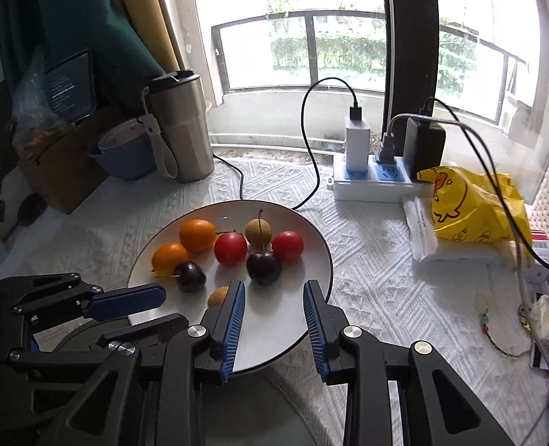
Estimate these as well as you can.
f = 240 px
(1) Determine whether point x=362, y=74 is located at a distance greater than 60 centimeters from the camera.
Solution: Yes.
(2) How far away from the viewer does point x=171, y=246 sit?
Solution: Around 20.0 centimeters.
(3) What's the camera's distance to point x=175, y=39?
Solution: Around 28.1 centimeters.
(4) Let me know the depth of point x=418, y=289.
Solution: Around 17.4 centimeters.
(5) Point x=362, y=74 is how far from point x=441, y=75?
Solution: Around 61.5 centimeters.
